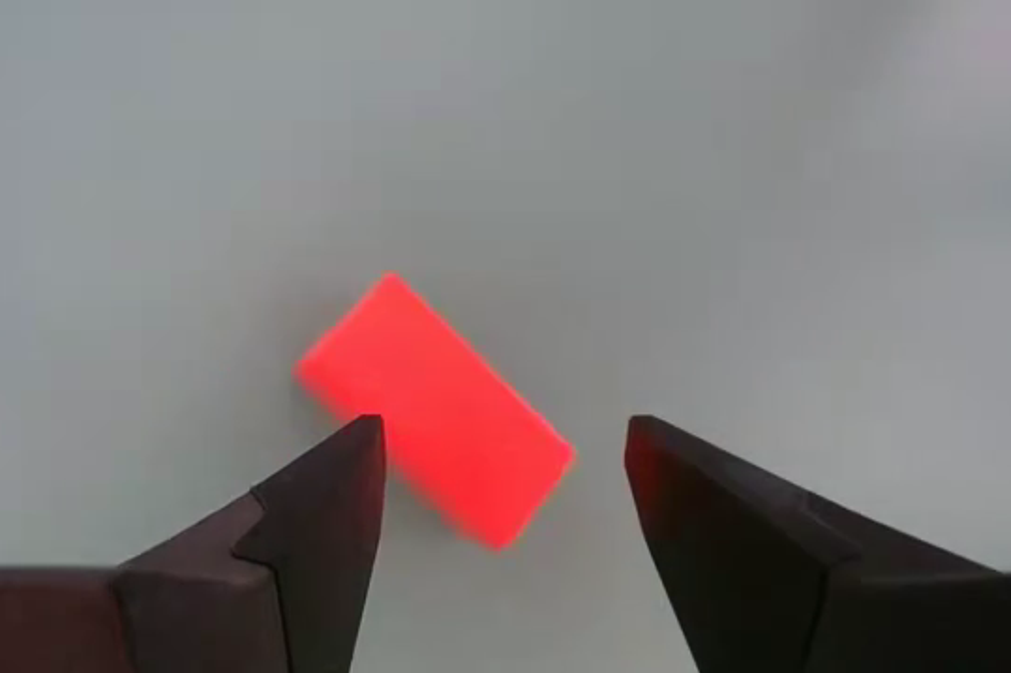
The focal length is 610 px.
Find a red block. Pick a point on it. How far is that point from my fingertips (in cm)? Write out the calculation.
Where the fingertips would meet: pixel (501, 449), depth ≈ 11.0 cm
Red block: pixel (437, 407), depth ≈ 13.2 cm
Ahead = object depth - fingertip depth = 13.2 - 11.0 = 2.2 cm
Right of the fingertips ≈ -1.2 cm
Down from the fingertips ≈ -0.5 cm
Total distance = sqrt(ahead^2 + right^2 + down^2) = sqrt(2.2^2 + (-1.2)^2 + (-0.5)^2) = 2.6 cm
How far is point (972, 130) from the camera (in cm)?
25.4
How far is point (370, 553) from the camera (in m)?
0.104
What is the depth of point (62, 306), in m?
0.136
